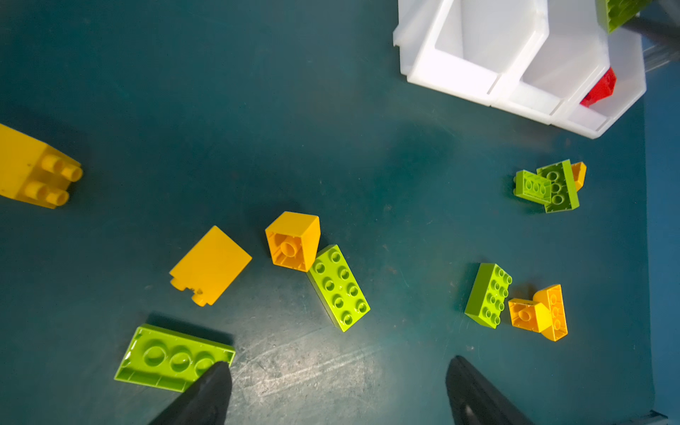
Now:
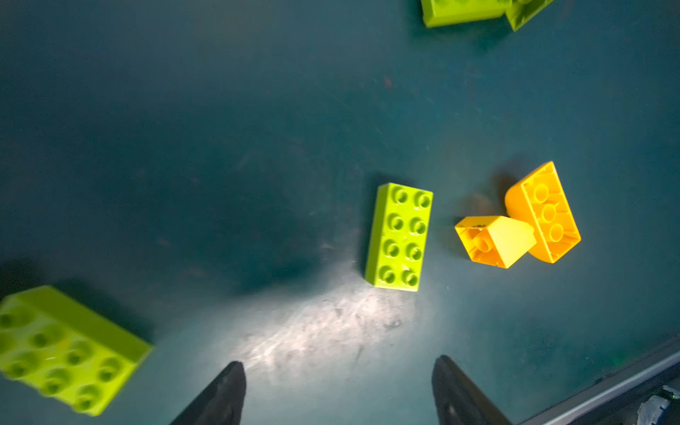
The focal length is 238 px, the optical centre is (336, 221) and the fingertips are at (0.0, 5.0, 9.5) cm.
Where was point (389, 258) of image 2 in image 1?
[488, 303]
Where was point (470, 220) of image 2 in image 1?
[519, 300]
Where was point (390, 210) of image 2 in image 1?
[493, 278]
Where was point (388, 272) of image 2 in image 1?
[487, 311]
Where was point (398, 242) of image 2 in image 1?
[494, 296]
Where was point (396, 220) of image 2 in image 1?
[496, 284]
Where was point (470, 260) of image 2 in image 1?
[511, 324]
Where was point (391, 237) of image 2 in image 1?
[491, 292]
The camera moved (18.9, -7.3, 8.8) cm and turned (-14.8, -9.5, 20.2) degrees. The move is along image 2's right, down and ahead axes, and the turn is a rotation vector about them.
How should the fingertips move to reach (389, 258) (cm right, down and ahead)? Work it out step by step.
Same point in image 1: (488, 303)
Lens distortion: small
Corrected for the turn = (488, 303) rotated by (14.8, 9.5, -20.2) degrees = (556, 176)
Shift in x = 556 - 389 = 167 px
Pixels from centre = 556 - 336 = 220 px
Depth = (focal length × move right - pixels from centre × move ahead) / shift = (238 × 18.9 - 220 × 8.8) / 167 = (4498.2 - 1936) / 167 = 2562.2 / 167 = 15.3 cm
Right of the camera ≈ 3.4 cm
Down from the camera ≈ 2.2 cm
Offset = (right, down, depth) - fingertips = (3.4, 2.2, 15.3) - (0.0, 5.0, 9.5) = (3.4, -2.8, 5.8) cm
Would closing now pinch that exact spot? no
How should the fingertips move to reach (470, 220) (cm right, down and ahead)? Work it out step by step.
Same point in image 1: (519, 300)
Lens distortion: small
Corrected for the turn = (519, 300) rotated by (14.8, 9.5, -20.2) degrees = (595, 160)
Shift in x = 595 - 470 = 125 px
Pixels from centre = 595 - 336 = 259 px
Depth = (focal length × move right - pixels from centre × move ahead) / shift = (238 × 18.9 - 259 × 8.8) / 125 = (4498.2 - 2279.2) / 125 = 2219 / 125 = 17.8 cm
Right of the camera = (x - centre x) × depth / focal length = (470 - 336) × 17.8 / 238 = 10.0 cm
Down from the camera = (y - centre y) × depth / focal length = (220 - 221) × 17.8 / 238 = -0.1 cm
Offset = (right, down, depth) - fingertips = (10.0, -0.1, 17.8) - (0.0, 5.0, 9.5) = (10.0, -5.1, 8.3) cm
Would closing now pinch that exact spot? no
